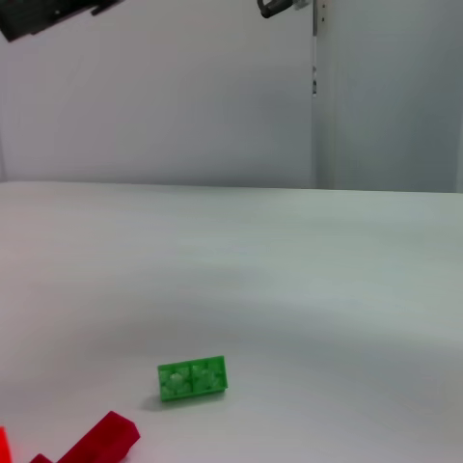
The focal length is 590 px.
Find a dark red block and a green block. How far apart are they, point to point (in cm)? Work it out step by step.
Dark red block: at (98, 438), depth ≈ 23.6 cm
Green block: at (192, 377), depth ≈ 28.4 cm
Difference across the image ≈ 3.1 cm
Depth difference = 28.4 - 23.6 = 4.8 cm
Straight-line distance = sqrt(difference across the image^2 + depth difference^2) = sqrt(3.1^2 + 4.8^2) = 5.7 cm
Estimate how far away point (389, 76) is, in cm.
70.0
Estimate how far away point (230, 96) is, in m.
0.704
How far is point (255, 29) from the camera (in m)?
0.678
